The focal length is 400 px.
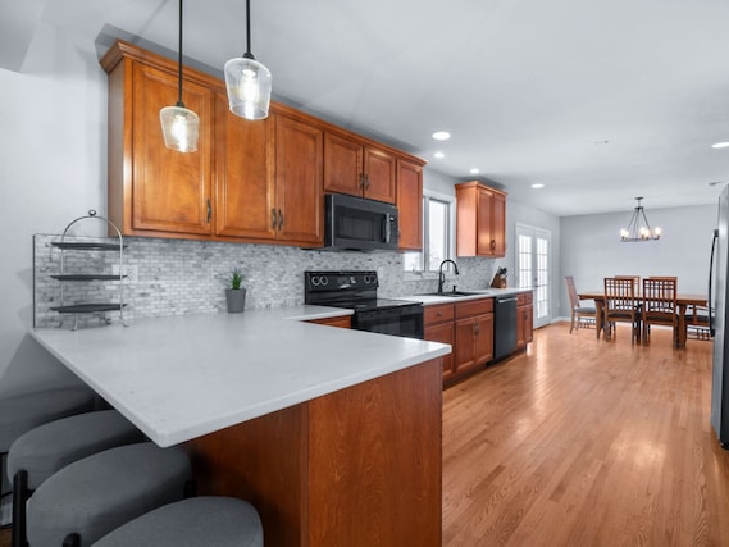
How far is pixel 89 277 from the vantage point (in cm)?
188

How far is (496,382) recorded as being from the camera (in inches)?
154

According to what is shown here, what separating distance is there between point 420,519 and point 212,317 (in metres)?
1.66

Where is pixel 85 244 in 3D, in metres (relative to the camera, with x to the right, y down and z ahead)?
(-1.26, -0.13, 1.82)

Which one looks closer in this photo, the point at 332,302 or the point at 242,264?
the point at 242,264

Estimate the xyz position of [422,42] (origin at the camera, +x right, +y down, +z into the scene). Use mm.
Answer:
(305, -1216, 2096)

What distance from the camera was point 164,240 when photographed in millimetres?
2391

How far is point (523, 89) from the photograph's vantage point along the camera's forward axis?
2618 millimetres

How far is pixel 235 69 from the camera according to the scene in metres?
1.32

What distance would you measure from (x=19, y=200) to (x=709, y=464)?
3.90 metres

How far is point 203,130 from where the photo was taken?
7.48 feet

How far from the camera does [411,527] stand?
1279 millimetres

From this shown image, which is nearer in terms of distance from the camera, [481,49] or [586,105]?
[481,49]

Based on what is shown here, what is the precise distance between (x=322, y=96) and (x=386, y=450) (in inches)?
95.5

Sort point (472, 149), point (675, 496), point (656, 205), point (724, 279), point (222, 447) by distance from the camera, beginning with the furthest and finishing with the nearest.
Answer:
point (656, 205), point (472, 149), point (724, 279), point (675, 496), point (222, 447)

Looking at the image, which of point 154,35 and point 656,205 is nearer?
point 154,35

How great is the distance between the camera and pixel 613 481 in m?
2.09

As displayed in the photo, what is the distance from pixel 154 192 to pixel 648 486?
298 cm

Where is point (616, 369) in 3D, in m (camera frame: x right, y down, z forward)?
(2.77, 1.05, 4.33)

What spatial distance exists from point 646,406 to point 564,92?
8.29 ft

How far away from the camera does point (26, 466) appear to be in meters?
1.24

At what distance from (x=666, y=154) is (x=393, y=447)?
4544mm

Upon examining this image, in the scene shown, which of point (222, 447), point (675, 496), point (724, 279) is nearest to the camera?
point (222, 447)
